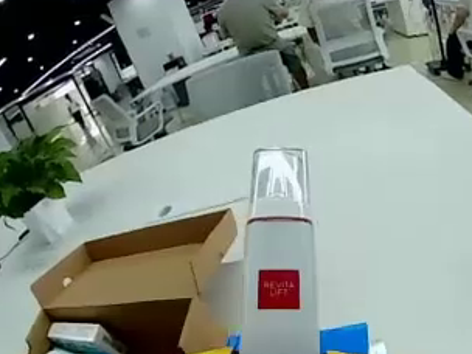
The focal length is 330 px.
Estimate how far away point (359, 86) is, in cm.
96.4
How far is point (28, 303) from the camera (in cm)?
62.1
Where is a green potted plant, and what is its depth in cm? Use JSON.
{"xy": [22, 185], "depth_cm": 73.0}
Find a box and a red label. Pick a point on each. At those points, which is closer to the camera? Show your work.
Box: pixel (137, 281), depth ≈ 39.9 cm
Red label: pixel (278, 292), depth ≈ 11.0 cm
Comparison: 11.0 < 39.9
Answer: red label
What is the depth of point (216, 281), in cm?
47.1
